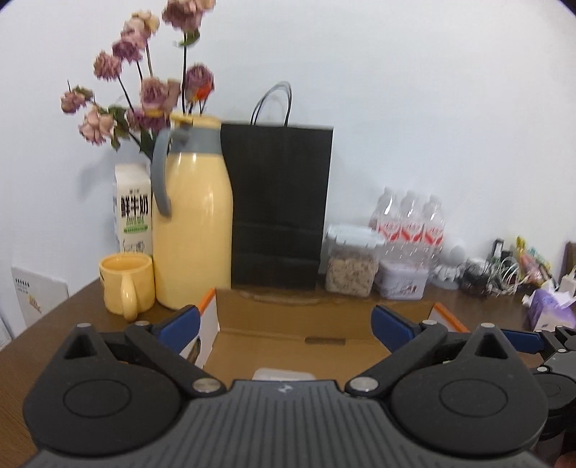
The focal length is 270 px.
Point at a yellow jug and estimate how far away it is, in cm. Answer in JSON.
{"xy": [190, 181], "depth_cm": 37.3}
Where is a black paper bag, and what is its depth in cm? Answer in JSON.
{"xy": [279, 168], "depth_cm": 50.3}
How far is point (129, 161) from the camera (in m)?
0.60
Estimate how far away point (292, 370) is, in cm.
30.4
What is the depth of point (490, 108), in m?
0.54
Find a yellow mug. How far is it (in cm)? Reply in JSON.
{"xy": [126, 275], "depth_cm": 34.4}
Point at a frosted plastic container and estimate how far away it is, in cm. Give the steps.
Pixel: (355, 247)
Edges: (328, 255), (378, 264)
Span in pixels = sqrt((378 - 328)^2 + (264 - 255)^2) = 51 px
Physical span: about 10.3 cm
Distance = focal length * physical span / span in pixels = 270 * 10.3 / 51 = 54.5 cm
